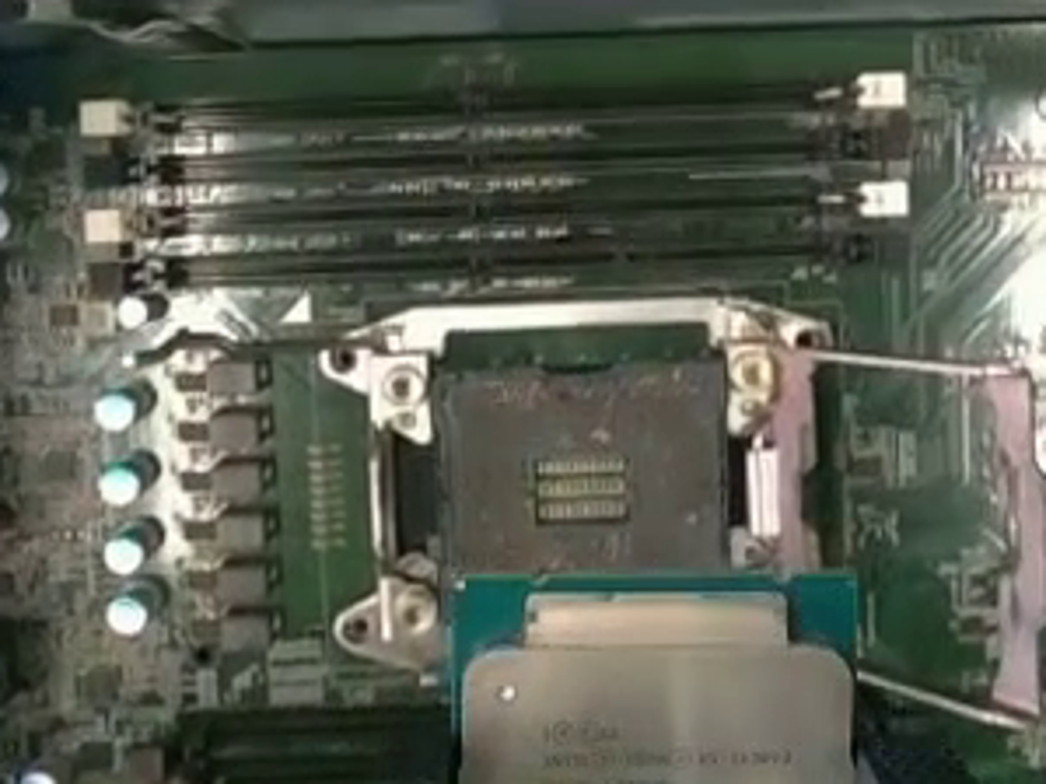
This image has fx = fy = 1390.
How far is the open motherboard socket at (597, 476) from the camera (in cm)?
28.1
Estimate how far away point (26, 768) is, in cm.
28.4
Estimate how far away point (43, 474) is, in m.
0.28
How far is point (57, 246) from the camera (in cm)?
28.1
